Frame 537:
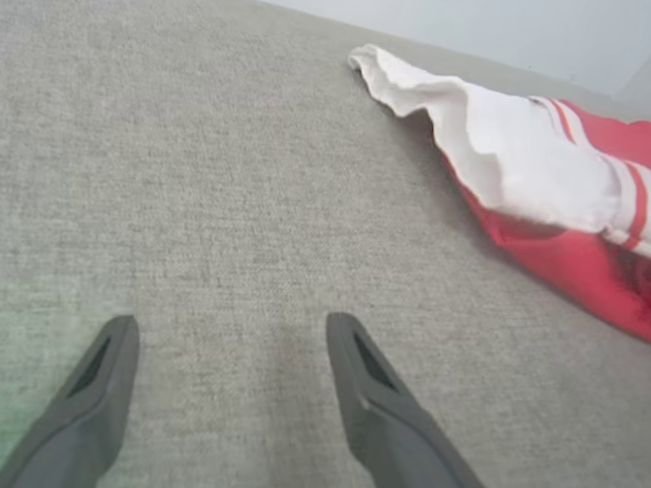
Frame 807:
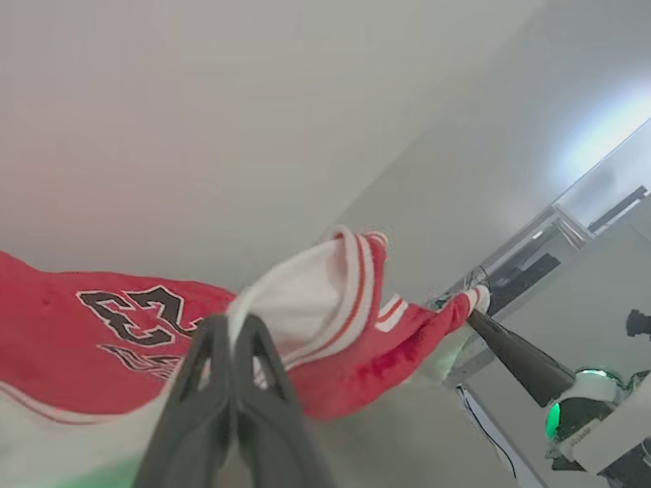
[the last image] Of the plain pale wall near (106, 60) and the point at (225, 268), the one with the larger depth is the point at (225, 268).
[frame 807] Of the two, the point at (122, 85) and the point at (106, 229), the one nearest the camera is the point at (122, 85).
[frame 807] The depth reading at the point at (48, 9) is 0.303 m.
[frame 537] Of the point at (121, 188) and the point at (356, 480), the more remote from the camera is the point at (121, 188).
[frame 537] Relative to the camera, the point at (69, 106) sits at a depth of 0.145 m.
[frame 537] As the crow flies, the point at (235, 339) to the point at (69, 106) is 0.097 m.
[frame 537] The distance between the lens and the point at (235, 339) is 0.112 m.
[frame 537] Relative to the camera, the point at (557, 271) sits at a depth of 0.169 m.
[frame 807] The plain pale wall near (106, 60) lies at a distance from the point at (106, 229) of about 0.177 m.
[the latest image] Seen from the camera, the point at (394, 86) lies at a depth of 0.576 m.
